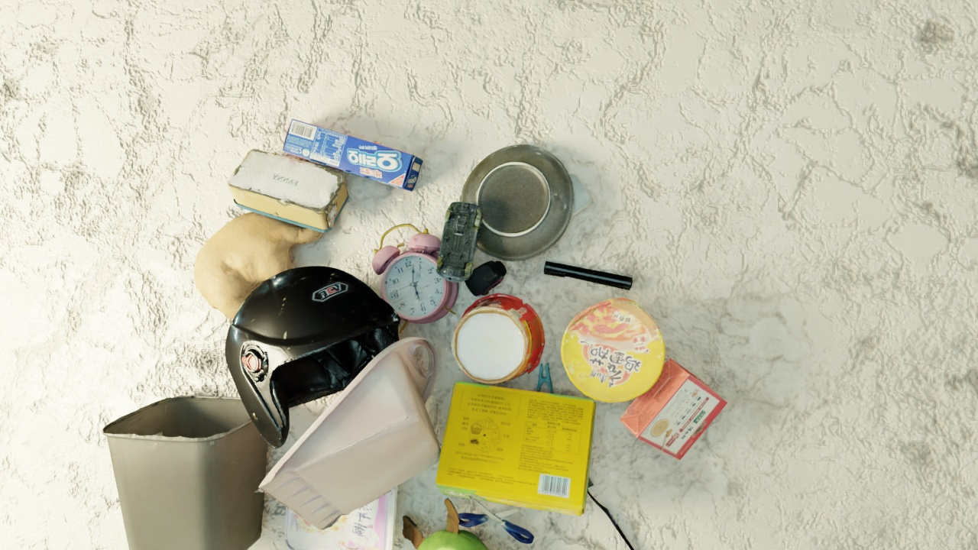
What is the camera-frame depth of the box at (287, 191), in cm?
108.3
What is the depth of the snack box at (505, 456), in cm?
100.7
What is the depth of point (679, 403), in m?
0.970
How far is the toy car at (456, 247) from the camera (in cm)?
102.7
